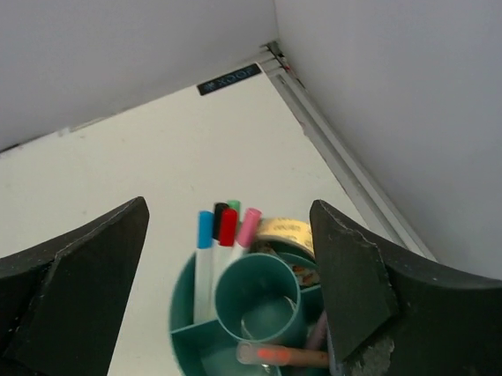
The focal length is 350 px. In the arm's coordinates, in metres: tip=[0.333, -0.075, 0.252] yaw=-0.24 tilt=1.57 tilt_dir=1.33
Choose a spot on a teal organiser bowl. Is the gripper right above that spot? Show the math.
Teal organiser bowl: at (204, 349)
Going straight down, the gripper lands at: (289, 339)
Offset right in the picture: about -0.072 m
Offset up in the picture: about -0.013 m
Picture right, in the arm's axes = (cos(yaw), sin(yaw)) = (cos(-0.24), sin(-0.24)) = (0.971, -0.238)
Picture up, in the arm's axes = (-sin(yaw), cos(yaw)) = (0.238, 0.971)
Move = offset right * picture right + offset up * picture up = -0.072 * (0.971, -0.238) + (-0.013) * (0.238, 0.971) = (-0.073, 0.005) m
Goal = tip + move = (0.333, -0.075) + (-0.073, 0.005) = (0.260, -0.070) m
Distance to move = sqrt((-0.073)^2 + 0.005^2) = 0.073 m
Lined up (within 0.02 m)? 0.073 >= 0.02, so no
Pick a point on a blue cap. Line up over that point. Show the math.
Blue cap: at (206, 217)
Going straight down, the gripper lands at: (289, 339)
Offset right in the picture: about -0.050 m
Offset up in the picture: about 0.068 m
Picture right, in the arm's axes = (cos(yaw), sin(yaw)) = (cos(-0.24), sin(-0.24)) = (0.971, -0.238)
Picture up, in the arm's axes = (-sin(yaw), cos(yaw)) = (0.238, 0.971)
Move = offset right * picture right + offset up * picture up = -0.050 * (0.971, -0.238) + 0.068 * (0.238, 0.971) = (-0.032, 0.078) m
Goal = tip + move = (0.333, -0.075) + (-0.032, 0.078) = (0.301, 0.003) m
Distance to move = sqrt((-0.032)^2 + 0.078^2) = 0.084 m
Lined up before moving (within 0.02 m)? 0.084 >= 0.02, so no
